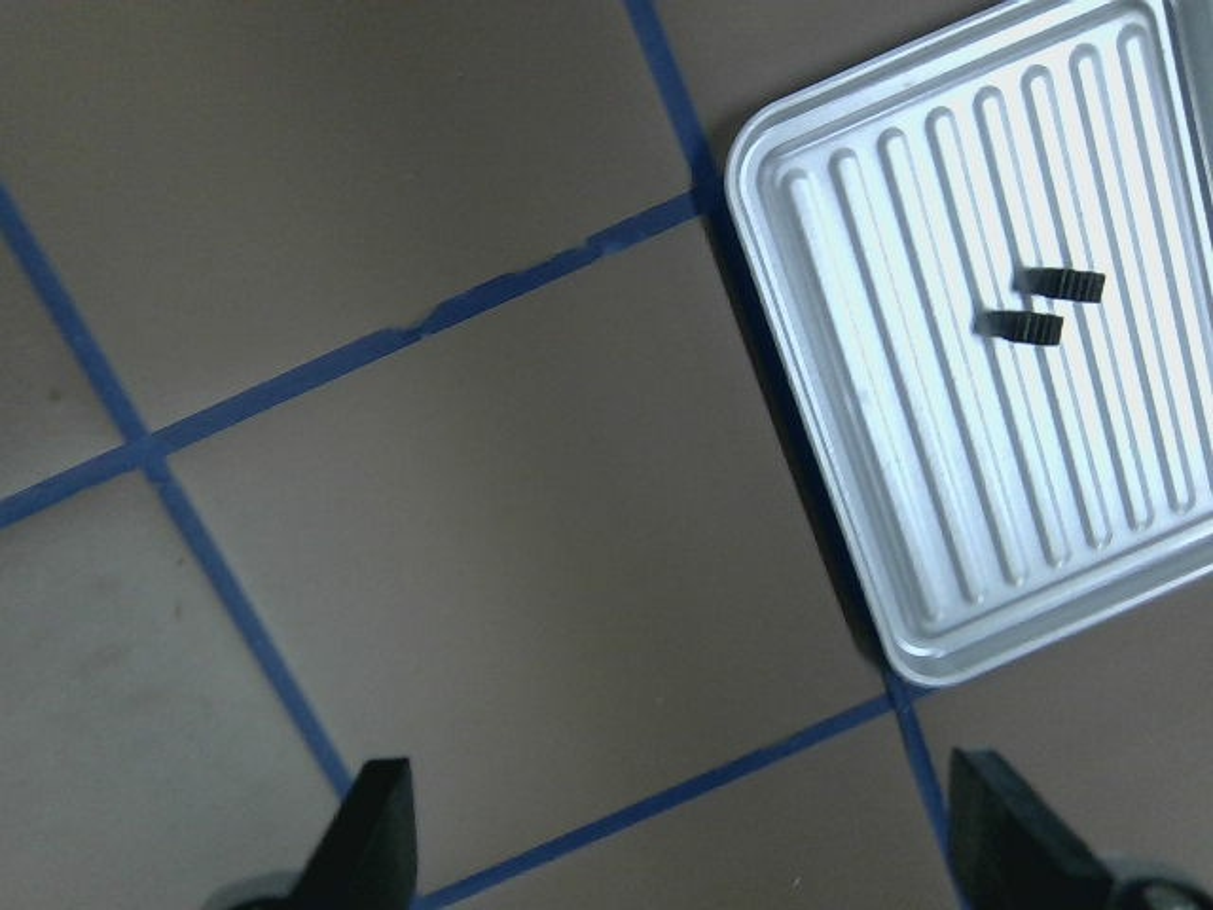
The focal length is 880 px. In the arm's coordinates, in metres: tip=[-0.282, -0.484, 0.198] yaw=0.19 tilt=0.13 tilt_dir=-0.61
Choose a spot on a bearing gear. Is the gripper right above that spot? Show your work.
Bearing gear: at (1033, 328)
Going straight down, the gripper lands at: (594, 493)
Offset right in the picture ≈ 0.181 m
Offset up in the picture ≈ 0.063 m
Picture right, in the arm's axes = (cos(yaw), sin(yaw)) = (cos(0.19), sin(0.19)) = (0.982, 0.189)
Picture up, in the arm's axes = (-sin(yaw), cos(yaw)) = (-0.189, 0.982)
Move = offset right × picture right + offset up × picture up = 0.181 × (0.982, 0.189) + 0.063 × (-0.189, 0.982) = (0.166, 0.096) m
Target = tip + move = (-0.282, -0.484) + (0.166, 0.096) = (-0.116, -0.388) m
Distance to move = √(0.166² + 0.096²) = 0.192 m
Lined up (within 0.02 m)? 0.192 ≥ 0.02, so no
